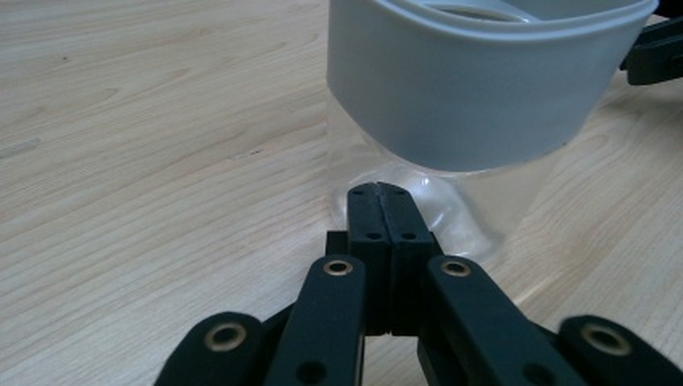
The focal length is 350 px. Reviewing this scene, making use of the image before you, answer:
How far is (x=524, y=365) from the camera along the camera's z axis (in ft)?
0.160

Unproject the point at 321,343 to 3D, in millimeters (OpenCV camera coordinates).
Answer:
(-3, 23, 54)

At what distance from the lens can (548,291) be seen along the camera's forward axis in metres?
0.227

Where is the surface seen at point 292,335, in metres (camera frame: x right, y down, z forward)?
(-0.008, 0.022, 0.055)

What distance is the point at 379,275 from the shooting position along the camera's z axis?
0.275ft

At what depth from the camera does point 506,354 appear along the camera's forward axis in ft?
0.167

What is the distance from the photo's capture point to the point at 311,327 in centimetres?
5.7

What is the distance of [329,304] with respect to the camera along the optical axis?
2.46 inches

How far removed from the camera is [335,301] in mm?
63

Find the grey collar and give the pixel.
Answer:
(474, 89)

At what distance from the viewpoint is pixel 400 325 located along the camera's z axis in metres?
0.085
